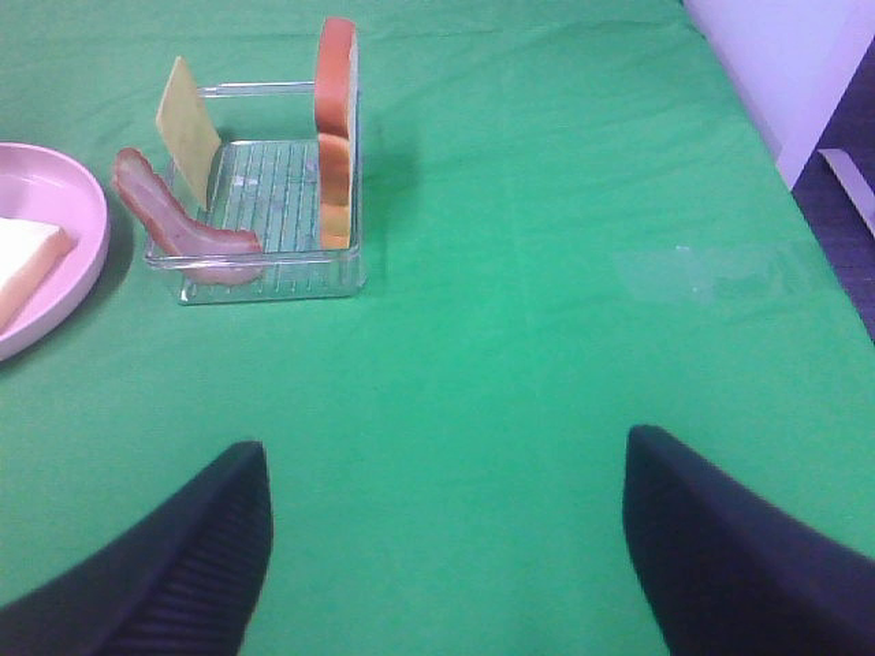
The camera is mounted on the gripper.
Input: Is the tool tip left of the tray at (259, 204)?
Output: nope
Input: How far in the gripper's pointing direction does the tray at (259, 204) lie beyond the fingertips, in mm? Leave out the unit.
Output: 411
